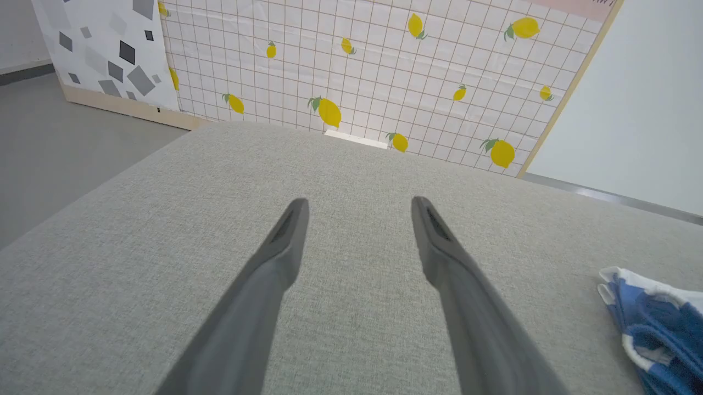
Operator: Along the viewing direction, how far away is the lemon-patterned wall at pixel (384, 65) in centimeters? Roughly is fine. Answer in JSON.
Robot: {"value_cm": 78}
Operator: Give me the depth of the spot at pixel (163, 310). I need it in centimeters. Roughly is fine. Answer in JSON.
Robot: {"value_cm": 17}
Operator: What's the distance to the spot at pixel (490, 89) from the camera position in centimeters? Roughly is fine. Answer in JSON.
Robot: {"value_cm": 77}
